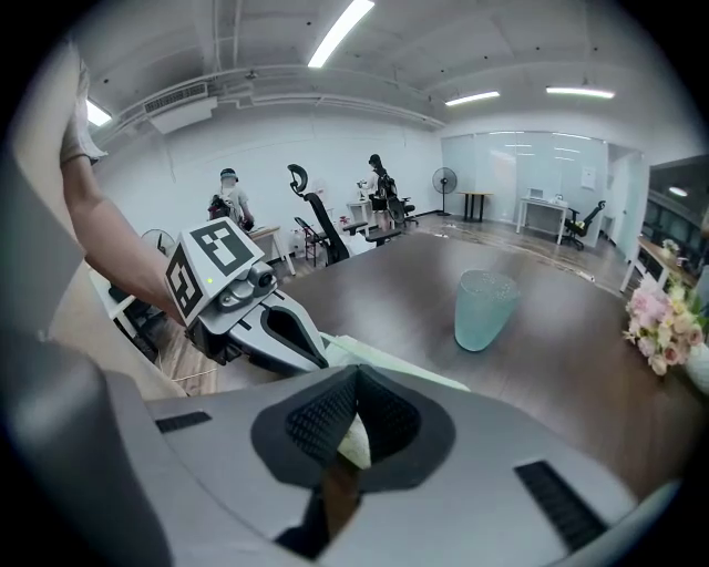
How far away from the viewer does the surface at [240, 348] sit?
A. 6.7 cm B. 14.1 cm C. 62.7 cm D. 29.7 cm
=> B. 14.1 cm
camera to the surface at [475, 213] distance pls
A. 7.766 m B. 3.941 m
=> B. 3.941 m
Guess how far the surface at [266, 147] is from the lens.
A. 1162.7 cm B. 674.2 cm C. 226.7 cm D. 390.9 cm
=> C. 226.7 cm
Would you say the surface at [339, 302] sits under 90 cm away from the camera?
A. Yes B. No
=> A. Yes
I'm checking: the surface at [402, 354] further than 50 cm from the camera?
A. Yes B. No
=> B. No
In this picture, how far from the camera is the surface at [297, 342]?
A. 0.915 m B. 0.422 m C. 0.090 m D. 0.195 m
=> D. 0.195 m
